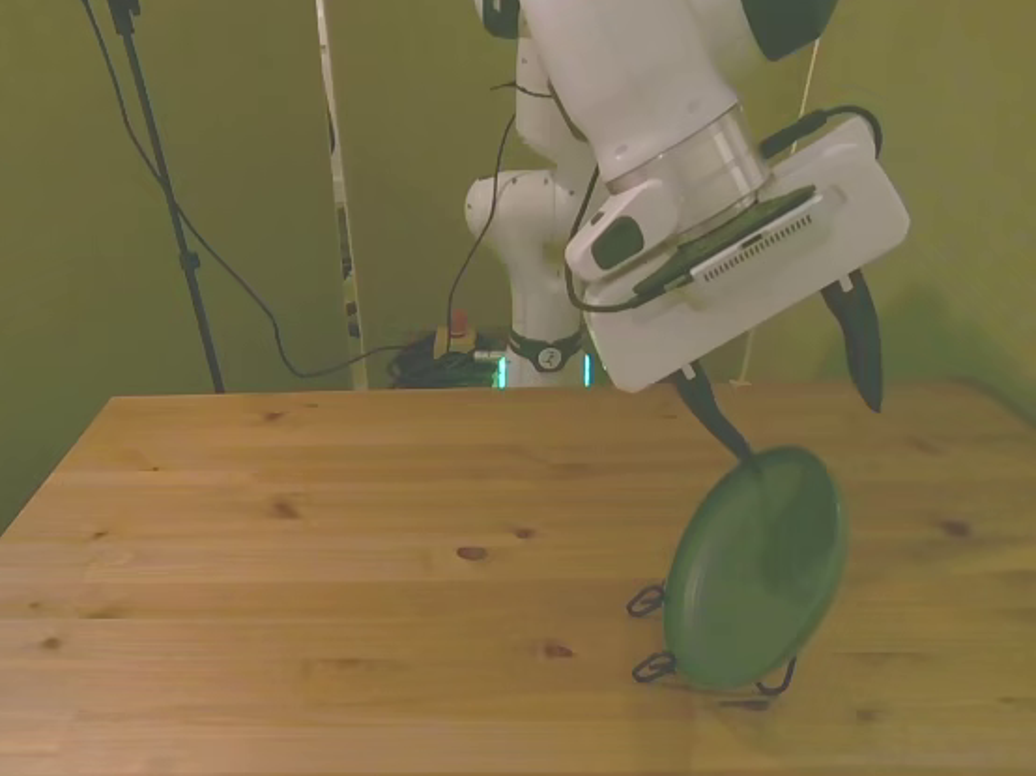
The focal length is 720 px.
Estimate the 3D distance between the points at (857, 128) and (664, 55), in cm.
13.5
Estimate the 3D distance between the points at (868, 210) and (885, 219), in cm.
1.2
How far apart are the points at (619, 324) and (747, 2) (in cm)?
19.8
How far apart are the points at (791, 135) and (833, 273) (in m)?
0.086
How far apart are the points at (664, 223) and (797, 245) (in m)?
0.089
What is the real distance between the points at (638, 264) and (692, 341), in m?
0.063
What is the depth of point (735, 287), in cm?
44.6
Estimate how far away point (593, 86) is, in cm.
39.9
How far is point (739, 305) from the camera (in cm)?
45.0
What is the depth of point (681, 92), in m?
0.393
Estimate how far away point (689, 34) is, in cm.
38.7
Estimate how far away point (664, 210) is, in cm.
41.3
